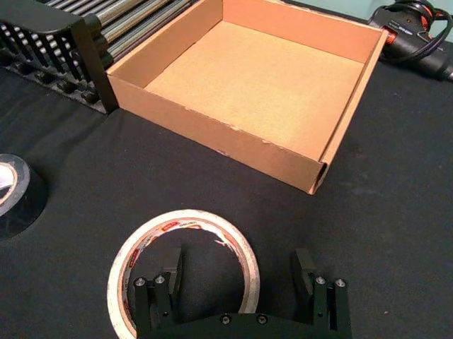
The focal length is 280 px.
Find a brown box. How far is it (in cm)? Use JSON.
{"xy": [260, 80], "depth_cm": 29.2}
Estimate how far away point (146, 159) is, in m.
0.233
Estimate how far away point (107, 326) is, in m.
0.163
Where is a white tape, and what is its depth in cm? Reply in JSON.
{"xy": [182, 219], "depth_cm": 19.7}
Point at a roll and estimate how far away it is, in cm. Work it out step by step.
Position in the image: (23, 187)
Opposite edges: (23, 159), (23, 230)
Size in pixels = 230 - 159 = 71 px
Actual size ≈ 5.1 cm
Depth = focal length · actual size / size in pixels = 280 · 5.1 / 71 = 20.1 cm
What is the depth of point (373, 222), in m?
0.201
